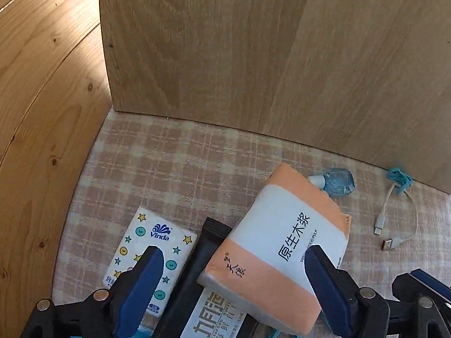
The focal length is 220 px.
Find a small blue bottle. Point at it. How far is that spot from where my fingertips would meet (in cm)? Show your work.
Where the fingertips would meet: at (234, 245), depth ≈ 13.1 cm
Small blue bottle: at (338, 182), depth ≈ 23.8 cm
Ahead = object depth - fingertip depth = 23.8 - 13.1 = 10.7 cm
Right of the fingertips ≈ 11.9 cm
Down from the fingertips ≈ -4.1 cm
Straight-line distance = sqrt(ahead^2 + right^2 + down^2) = sqrt(10.7^2 + 11.9^2 + (-4.1)^2) = 16.5 cm
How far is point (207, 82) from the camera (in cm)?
20.7
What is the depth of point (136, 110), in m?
0.242
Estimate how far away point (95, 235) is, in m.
0.184
